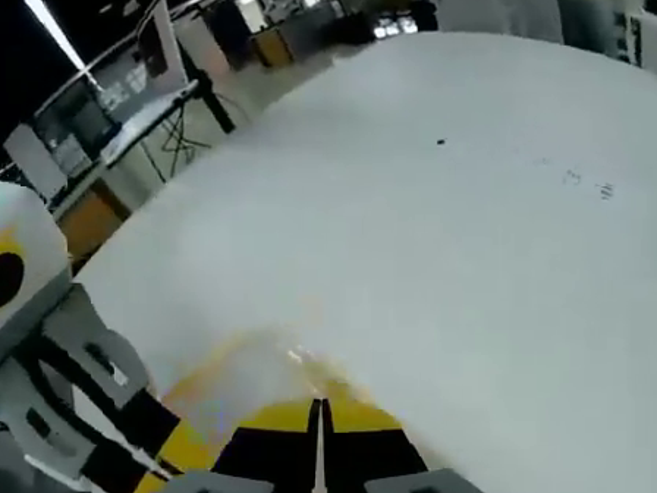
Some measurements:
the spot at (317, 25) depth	4.15 m.
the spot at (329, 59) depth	3.78 m.
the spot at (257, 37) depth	4.18 m.
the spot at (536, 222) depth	0.24 m.
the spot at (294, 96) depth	0.70 m.
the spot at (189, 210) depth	0.48 m.
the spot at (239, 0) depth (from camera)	4.00 m.
